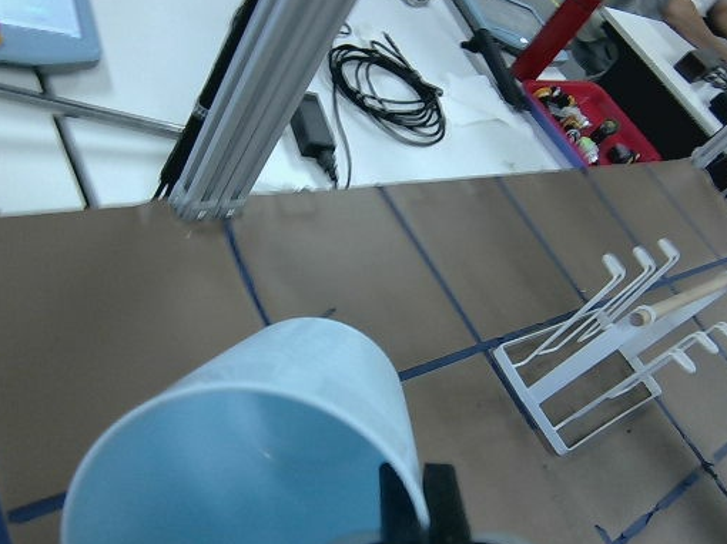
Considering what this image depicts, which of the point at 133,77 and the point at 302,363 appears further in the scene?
the point at 133,77

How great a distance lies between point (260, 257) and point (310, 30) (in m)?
0.236

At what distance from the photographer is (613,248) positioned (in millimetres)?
1036

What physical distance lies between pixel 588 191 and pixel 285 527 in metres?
1.027

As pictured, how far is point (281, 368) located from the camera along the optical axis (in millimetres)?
151

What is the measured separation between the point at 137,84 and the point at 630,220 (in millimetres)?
817

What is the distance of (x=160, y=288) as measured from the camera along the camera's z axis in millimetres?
577

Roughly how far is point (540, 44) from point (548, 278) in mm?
671

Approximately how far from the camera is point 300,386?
14.1 cm

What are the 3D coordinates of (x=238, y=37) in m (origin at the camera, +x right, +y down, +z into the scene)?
(-0.094, -0.177, 0.497)

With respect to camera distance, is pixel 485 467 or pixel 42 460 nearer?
pixel 42 460

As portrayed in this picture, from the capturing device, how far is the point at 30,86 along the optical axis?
2.406 ft

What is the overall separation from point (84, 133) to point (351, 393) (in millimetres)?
692

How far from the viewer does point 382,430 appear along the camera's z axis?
0.142 metres

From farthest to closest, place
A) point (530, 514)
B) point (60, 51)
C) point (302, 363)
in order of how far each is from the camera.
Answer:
point (60, 51) > point (530, 514) > point (302, 363)

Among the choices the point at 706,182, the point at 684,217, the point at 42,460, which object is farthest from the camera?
the point at 706,182

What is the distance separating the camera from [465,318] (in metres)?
0.754

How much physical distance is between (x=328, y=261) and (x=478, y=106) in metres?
0.716

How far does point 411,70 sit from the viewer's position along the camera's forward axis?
48.03 inches

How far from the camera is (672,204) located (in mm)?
1270

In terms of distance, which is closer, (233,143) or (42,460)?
(42,460)

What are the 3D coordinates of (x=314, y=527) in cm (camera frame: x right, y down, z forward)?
(-1.5, 7.7, 20.0)

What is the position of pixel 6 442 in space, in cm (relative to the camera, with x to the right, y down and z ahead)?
(-23.7, 11.3, 44.3)
